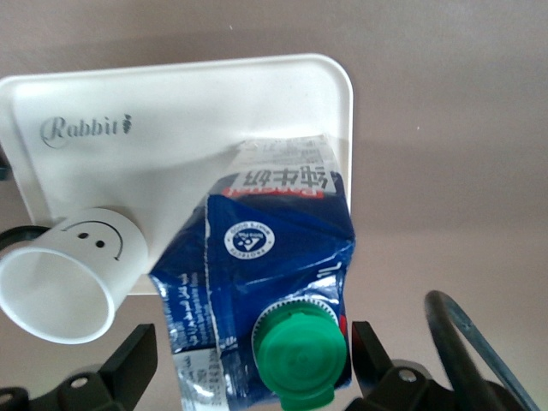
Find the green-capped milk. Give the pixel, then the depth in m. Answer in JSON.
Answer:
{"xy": [266, 257], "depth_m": 0.109}

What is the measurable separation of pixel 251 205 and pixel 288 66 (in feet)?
0.59

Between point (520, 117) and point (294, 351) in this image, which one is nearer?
point (294, 351)

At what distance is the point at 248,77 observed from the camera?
0.27 m

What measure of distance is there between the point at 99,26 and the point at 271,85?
145 millimetres

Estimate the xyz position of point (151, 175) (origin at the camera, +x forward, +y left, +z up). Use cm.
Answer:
(30.7, 11.5, 2.9)

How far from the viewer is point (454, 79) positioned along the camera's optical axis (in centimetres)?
26.7

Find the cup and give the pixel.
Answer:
(74, 274)

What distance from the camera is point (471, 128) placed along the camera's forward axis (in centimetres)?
28.2

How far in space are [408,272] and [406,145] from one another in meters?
0.13

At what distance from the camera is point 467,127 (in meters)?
0.28

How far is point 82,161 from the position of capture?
304 mm

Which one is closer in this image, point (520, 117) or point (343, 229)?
point (343, 229)

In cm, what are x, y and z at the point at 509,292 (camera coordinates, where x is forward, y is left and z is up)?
(34.5, -24.5, -9.0)

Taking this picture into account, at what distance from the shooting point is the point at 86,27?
26.4 cm

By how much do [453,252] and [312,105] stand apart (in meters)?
0.20

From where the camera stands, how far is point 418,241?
327 millimetres

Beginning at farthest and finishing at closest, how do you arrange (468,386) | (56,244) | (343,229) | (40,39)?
(40,39) → (56,244) → (343,229) → (468,386)

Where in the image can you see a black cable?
(459, 345)

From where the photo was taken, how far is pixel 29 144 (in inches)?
11.79
